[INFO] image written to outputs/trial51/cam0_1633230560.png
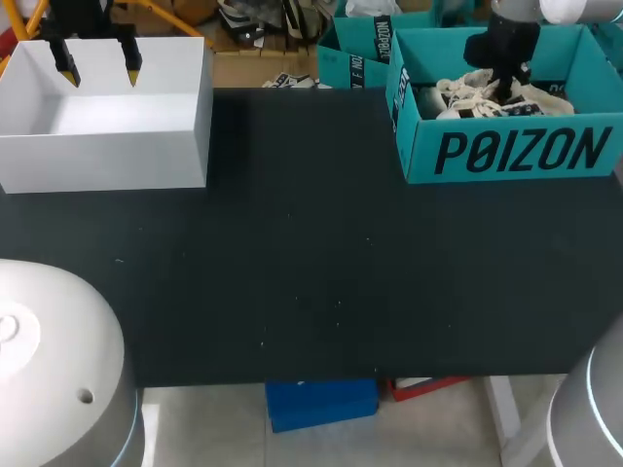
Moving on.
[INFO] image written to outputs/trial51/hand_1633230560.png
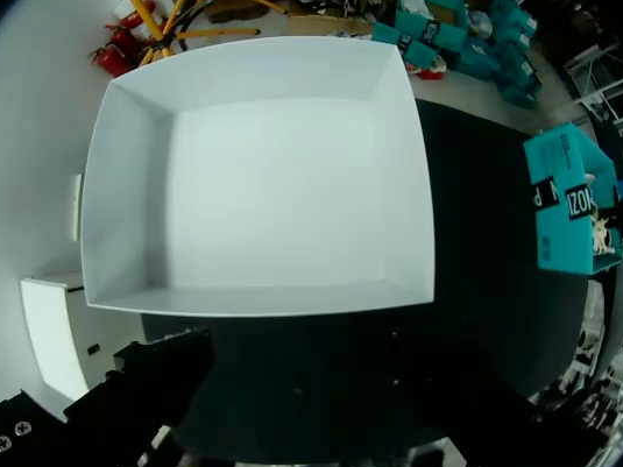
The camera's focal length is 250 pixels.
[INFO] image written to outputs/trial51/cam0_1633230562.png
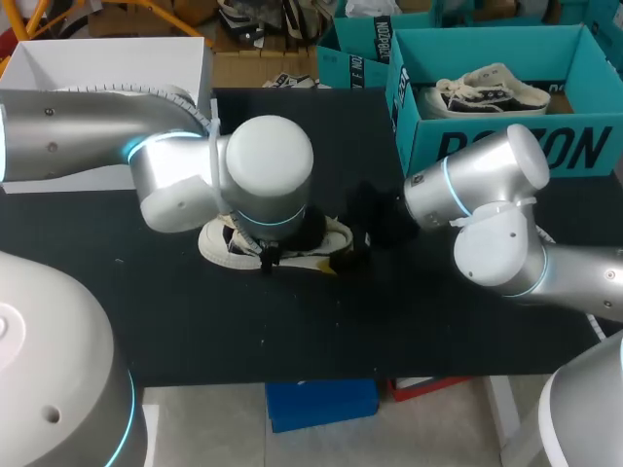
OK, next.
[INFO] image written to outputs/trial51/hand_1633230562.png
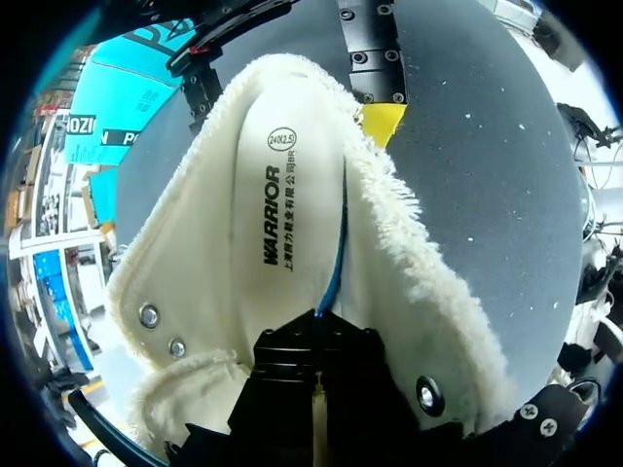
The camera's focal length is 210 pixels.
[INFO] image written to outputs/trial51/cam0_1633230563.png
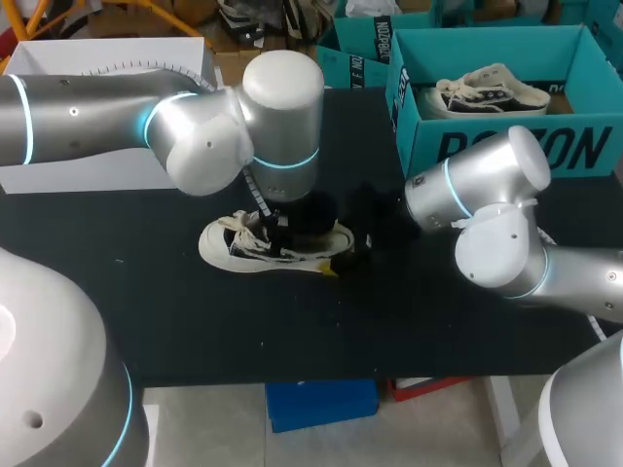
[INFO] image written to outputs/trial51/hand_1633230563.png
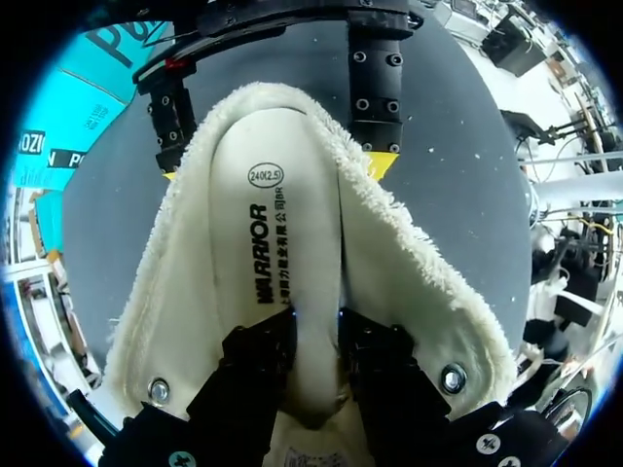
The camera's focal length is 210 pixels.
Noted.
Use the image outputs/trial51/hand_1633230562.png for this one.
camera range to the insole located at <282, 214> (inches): 3.7
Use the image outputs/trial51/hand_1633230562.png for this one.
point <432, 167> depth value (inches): 3.7
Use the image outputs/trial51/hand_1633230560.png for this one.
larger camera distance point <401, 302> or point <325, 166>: point <325, 166>
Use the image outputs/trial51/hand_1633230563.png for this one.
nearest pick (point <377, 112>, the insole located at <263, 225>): point <377, 112>
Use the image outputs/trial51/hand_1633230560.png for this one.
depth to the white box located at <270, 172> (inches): 13.6
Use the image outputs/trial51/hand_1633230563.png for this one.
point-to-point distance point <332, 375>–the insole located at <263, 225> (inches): 3.6
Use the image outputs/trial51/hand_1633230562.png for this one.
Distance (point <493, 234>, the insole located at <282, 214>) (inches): 4.5
